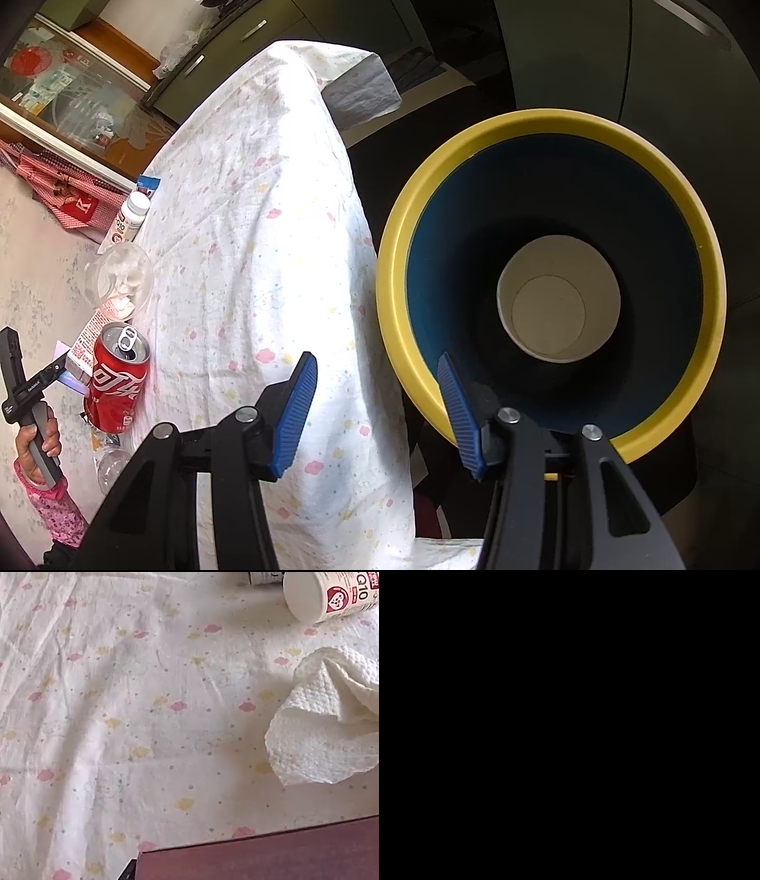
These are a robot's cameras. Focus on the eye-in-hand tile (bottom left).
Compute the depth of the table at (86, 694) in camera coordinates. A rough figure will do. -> 23 centimeters
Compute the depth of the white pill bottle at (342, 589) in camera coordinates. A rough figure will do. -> 21 centimeters
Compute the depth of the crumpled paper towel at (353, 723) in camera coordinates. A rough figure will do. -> 18 centimeters
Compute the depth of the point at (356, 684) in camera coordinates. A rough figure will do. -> 19 centimeters
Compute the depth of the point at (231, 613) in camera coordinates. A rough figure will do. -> 25 centimeters
